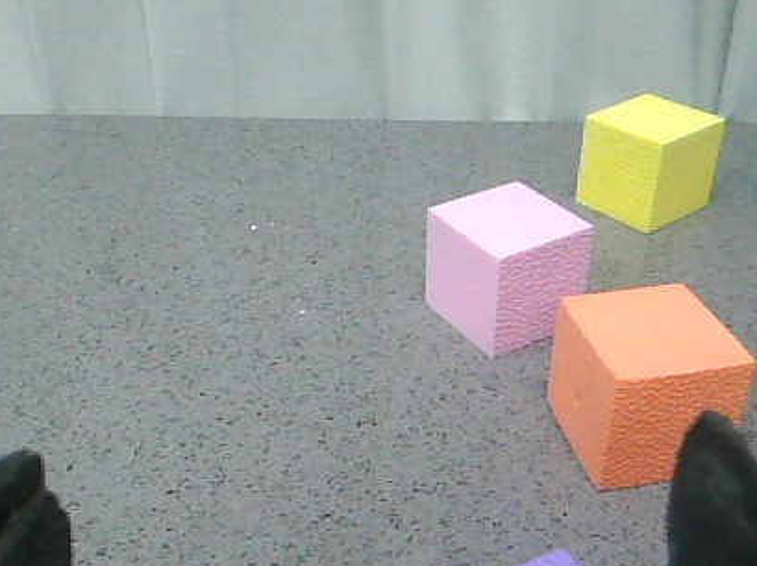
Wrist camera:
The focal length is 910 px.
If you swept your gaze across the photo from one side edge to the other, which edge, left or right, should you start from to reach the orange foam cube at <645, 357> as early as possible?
Right.
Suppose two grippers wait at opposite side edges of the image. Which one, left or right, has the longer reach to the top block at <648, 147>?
Left.
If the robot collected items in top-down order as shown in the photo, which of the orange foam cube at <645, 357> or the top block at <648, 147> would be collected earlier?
The top block.
